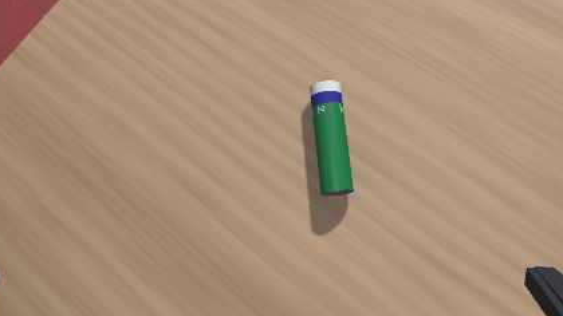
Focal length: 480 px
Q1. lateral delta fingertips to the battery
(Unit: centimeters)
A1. Right by 1.9 cm.

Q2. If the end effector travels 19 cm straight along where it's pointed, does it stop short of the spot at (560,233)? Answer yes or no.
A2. No.

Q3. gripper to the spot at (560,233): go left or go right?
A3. Right.

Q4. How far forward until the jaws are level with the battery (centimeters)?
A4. 11.1 cm.

